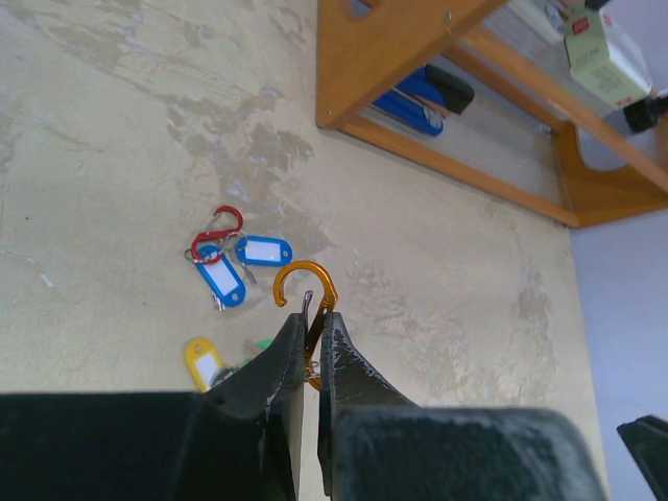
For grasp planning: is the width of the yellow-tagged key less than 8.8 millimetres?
no
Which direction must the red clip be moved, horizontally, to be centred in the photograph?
right
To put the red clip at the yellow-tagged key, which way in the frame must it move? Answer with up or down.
down
